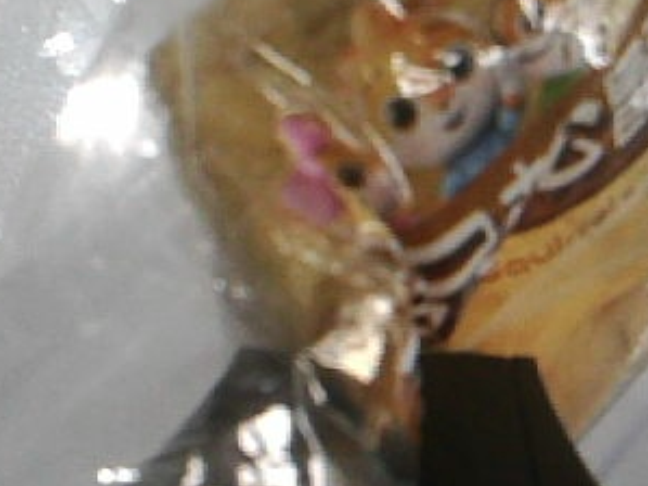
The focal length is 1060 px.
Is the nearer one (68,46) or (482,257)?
(482,257)

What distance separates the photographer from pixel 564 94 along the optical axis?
12.2cm

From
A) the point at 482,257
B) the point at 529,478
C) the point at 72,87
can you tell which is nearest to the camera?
the point at 529,478

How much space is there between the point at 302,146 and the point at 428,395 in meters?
0.028

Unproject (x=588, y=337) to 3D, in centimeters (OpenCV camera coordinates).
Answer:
(3.5, 1.2, 13.9)

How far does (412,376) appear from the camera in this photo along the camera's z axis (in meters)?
0.100

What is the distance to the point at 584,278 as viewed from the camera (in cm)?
13.4

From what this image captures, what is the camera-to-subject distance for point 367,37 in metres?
0.114

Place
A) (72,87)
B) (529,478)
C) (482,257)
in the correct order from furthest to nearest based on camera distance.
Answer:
(72,87)
(482,257)
(529,478)

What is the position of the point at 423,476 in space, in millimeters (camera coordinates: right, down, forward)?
(9, 20, 91)

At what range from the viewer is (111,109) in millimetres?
292

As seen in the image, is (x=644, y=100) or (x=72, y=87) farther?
(x=72, y=87)

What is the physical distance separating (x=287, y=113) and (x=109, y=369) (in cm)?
15.2

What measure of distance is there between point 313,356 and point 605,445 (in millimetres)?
205

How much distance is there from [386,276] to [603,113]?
0.041 meters

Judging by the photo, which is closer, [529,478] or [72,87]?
[529,478]

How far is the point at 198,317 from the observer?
255mm

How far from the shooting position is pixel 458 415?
0.330ft

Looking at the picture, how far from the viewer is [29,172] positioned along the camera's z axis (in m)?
0.285

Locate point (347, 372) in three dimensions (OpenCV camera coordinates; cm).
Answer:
(0.2, 1.1, 9.2)

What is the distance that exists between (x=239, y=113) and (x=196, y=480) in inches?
1.59

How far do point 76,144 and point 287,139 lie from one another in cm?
18.9

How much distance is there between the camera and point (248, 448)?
3.45 inches
